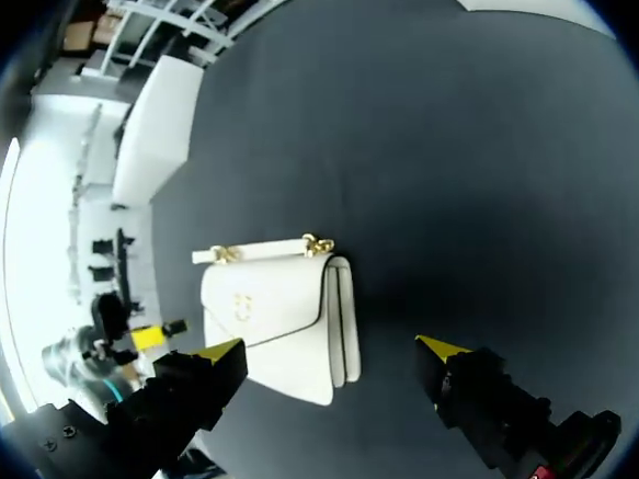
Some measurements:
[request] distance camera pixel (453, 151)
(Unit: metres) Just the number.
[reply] 0.168
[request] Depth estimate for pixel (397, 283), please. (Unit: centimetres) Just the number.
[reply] 19.4
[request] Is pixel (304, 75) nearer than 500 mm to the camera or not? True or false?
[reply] true
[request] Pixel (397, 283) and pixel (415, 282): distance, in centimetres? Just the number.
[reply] 1.7
